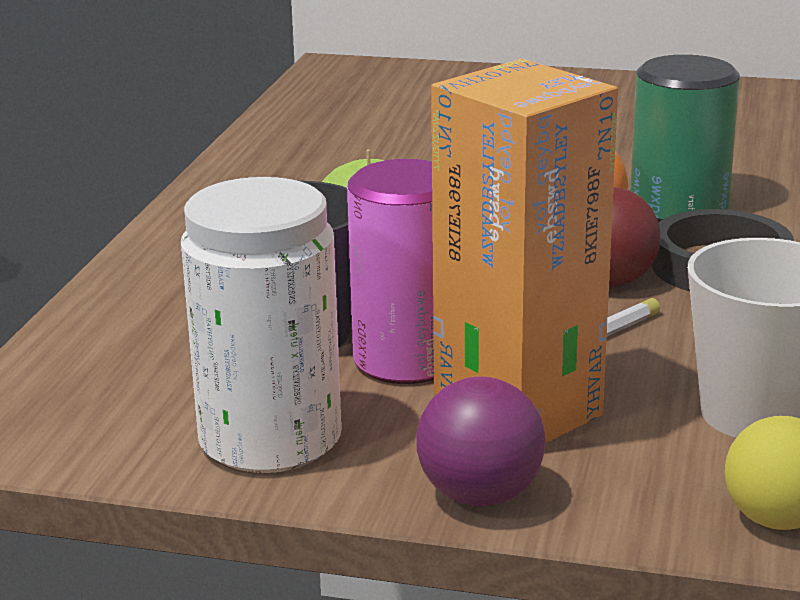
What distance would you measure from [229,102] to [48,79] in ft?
1.657

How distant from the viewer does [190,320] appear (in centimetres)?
80.3

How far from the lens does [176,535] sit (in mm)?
802

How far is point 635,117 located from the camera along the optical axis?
43.92 inches

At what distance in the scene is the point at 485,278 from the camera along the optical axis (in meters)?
0.811

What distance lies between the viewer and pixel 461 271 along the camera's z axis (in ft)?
2.705

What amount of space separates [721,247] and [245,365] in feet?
0.925

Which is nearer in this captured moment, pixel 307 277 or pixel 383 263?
pixel 307 277

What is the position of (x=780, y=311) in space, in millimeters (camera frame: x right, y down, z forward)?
(199, 6, 794)

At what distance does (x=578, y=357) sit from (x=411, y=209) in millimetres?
125

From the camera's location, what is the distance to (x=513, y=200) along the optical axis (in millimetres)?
775

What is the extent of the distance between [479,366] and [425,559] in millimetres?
121

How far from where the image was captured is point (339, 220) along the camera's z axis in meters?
0.968

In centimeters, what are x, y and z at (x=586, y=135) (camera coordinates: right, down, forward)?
(9.6, -8.5, 78.3)

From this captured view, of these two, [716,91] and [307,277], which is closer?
[307,277]

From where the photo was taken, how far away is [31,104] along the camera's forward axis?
3.542 metres

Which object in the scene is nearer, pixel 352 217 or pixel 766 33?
pixel 352 217
